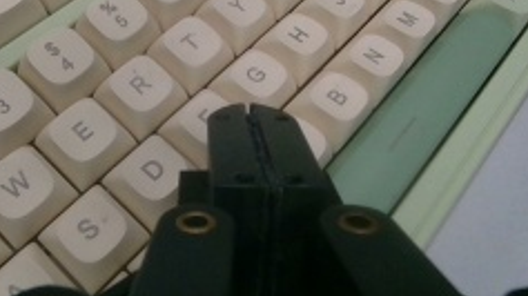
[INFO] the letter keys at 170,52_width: 1.7 centimetres.
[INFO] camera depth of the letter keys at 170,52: 12.7 centimetres.
